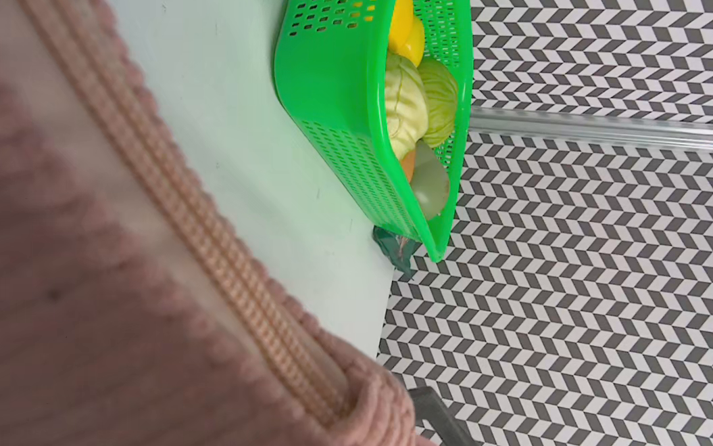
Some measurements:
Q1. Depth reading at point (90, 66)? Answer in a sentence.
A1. The range from the camera to point (90, 66) is 5.8cm.

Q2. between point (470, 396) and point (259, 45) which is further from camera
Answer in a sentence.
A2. Seen from the camera, of point (470, 396) and point (259, 45) the further one is point (470, 396).

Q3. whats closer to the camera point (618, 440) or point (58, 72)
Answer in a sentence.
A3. From the camera's viewpoint, the closer of point (618, 440) and point (58, 72) is point (58, 72).

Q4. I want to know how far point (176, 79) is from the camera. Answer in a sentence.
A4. Looking through the camera, point (176, 79) is about 26.2cm away.

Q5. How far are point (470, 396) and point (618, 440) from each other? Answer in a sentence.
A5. A straight line from point (470, 396) to point (618, 440) would be 22.9cm long.

